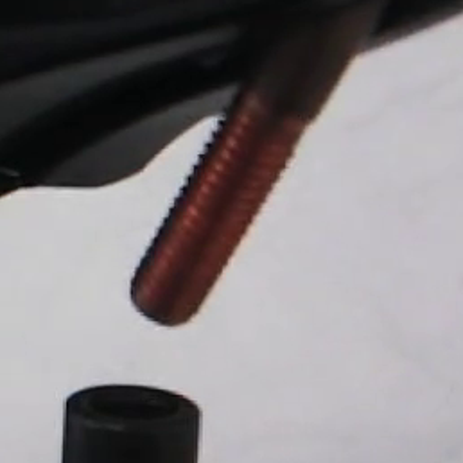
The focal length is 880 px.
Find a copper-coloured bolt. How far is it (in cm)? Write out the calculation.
Position in the image: (252, 148)
Endpoints: (148, 316), (335, 12)
Size in the image = √((335 - 148)² + (316 - 12)²) = 357 px
Real size ≈ 3.7 cm
Distance from the camera = focal length × real size / size in the image = 880 × 3.7 / 357 = 9.1 cm
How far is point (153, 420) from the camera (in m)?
0.106
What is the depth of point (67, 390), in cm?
47.7
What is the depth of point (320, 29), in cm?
8.4
